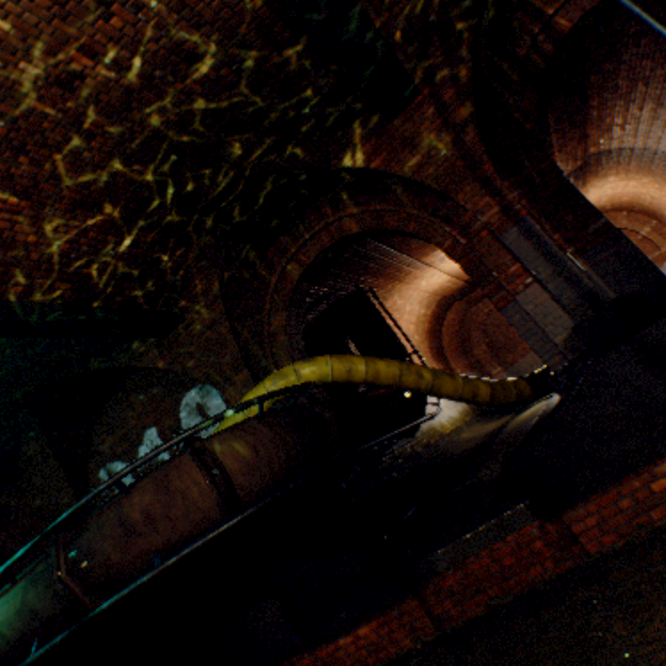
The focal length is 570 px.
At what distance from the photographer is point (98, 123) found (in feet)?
17.7

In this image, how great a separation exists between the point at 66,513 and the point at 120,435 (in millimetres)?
5374

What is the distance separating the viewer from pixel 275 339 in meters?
10.0

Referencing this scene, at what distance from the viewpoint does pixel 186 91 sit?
5.72 m

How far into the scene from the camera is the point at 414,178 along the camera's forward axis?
8.61 meters

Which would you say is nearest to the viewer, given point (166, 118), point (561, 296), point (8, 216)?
point (8, 216)

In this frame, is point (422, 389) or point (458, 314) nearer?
point (422, 389)

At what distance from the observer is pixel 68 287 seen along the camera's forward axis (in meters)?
6.93

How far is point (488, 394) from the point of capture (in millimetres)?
8973

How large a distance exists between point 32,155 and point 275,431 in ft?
13.4

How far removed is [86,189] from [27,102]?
1.43 m

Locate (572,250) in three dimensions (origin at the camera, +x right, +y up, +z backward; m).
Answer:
(3.12, 1.14, -8.26)

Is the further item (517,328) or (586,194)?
(586,194)

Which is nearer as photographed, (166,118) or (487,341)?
(166,118)

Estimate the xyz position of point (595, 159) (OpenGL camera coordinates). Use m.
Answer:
(7.58, 5.23, -18.26)

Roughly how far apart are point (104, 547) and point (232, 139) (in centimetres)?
503

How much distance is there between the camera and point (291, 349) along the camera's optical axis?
33.1 feet

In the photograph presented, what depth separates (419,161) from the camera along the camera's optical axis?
27.9ft

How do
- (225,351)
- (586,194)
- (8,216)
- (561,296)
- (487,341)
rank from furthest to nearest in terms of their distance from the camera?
(487,341) → (586,194) → (225,351) → (561,296) → (8,216)

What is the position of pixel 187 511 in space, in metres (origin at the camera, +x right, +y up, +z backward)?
(-1.61, -1.93, -6.10)

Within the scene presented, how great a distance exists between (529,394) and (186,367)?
5635 mm

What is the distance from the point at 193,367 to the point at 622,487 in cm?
659

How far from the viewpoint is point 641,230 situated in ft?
85.7
